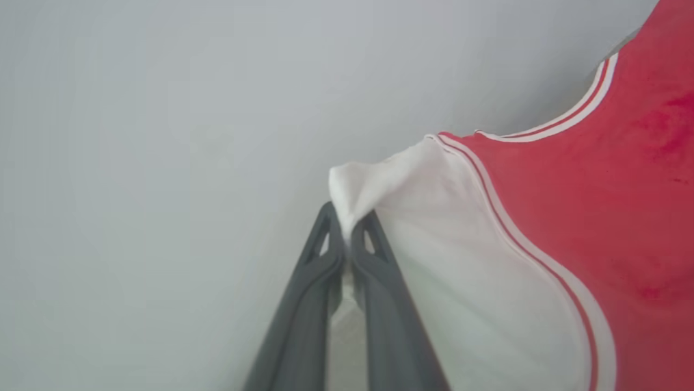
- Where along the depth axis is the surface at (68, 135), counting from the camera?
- About 30.5 cm.
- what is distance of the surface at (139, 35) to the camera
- About 30.7 cm.
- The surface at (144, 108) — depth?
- About 31.9 cm.
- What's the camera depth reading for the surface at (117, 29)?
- About 30.1 cm.
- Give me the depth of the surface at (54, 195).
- About 31.7 cm.
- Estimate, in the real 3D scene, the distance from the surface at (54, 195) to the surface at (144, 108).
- About 11.7 cm.
